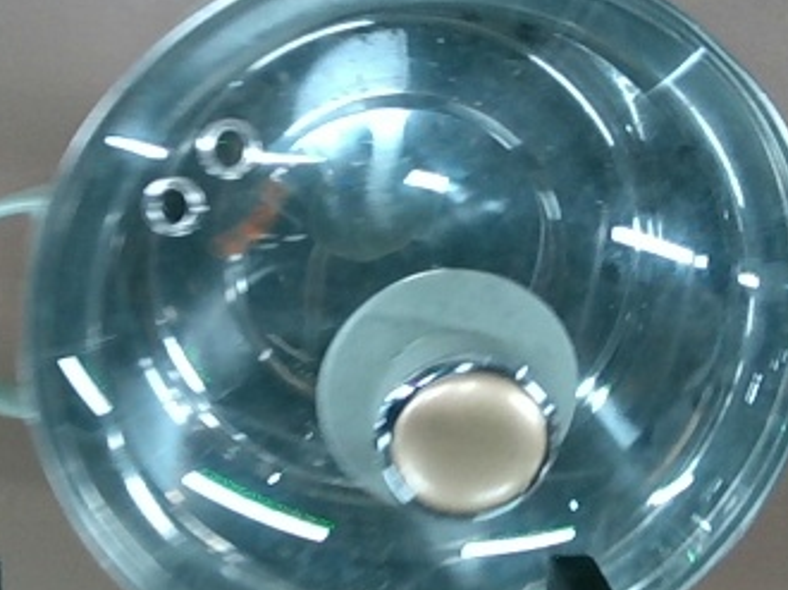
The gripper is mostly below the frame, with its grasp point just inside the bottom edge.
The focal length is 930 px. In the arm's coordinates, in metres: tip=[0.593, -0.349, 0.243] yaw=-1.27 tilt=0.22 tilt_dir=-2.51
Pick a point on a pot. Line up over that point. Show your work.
Pot: at (433, 314)
Spot straight below the gripper: (268, 207)
Error right in the picture ≈ 0.043 m
Error up in the picture ≈ 0.016 m, after correcting for the viewing angle (in raw pixels, the point is below the landing spot)
Picture right, in the arm's axes = (cos(yaw), sin(yaw)) = (cos(-1.27), sin(-1.27)) = (0.296, -0.955)
Picture up, in the arm's axes = (-sin(yaw), cos(yaw)) = (0.955, 0.296)
Move = error right * picture right + error up * picture up = 0.043 * (0.296, -0.955) + 0.016 * (0.955, 0.296) = (0.028, -0.036) m
Target = tip + move = (0.593, -0.349) + (0.028, -0.036) = (0.621, -0.385) m
Length of the move = sqrt(0.028^2 + (-0.036)^2) = 0.046 m
Lined up to begin with (within 0.02 m)? 0.046 >= 0.02, so no
